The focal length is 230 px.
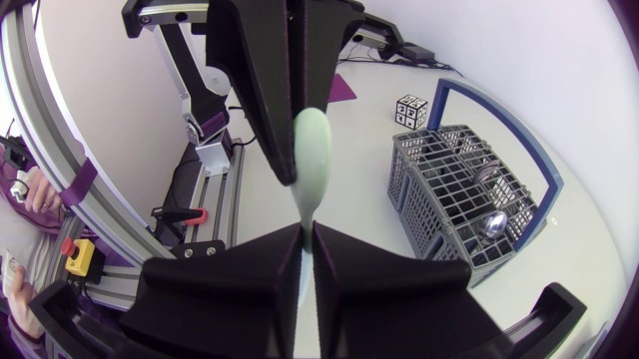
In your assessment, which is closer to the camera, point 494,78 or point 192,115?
point 192,115

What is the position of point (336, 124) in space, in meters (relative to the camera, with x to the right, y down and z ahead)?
(0.068, -0.112, 0.570)

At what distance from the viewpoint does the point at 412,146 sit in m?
0.29

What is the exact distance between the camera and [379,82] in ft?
2.45

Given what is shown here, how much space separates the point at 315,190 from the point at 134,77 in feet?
6.41

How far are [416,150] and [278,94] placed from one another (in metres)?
0.27

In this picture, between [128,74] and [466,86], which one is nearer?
[466,86]

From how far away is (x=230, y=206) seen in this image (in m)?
0.36

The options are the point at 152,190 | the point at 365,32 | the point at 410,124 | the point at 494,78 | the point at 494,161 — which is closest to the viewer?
the point at 365,32

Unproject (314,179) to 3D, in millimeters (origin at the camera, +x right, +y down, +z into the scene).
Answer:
(1, 4, 74)

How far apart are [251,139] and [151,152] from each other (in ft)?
4.89

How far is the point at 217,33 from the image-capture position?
89mm

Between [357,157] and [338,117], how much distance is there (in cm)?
17.4

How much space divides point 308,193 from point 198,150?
0.39 m

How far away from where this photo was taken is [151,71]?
1483 millimetres

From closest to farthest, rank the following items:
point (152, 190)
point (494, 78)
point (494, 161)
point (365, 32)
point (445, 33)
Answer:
point (365, 32)
point (494, 161)
point (494, 78)
point (445, 33)
point (152, 190)

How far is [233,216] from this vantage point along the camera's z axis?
1.208 ft

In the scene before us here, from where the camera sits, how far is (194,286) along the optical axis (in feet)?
0.11

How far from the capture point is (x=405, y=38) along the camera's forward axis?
44.43 inches

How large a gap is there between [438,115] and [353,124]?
285 mm

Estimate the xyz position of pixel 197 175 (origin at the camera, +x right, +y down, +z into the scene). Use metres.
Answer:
(-0.258, 0.016, 0.473)

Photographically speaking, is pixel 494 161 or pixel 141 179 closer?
pixel 494 161

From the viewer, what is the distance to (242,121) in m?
0.66
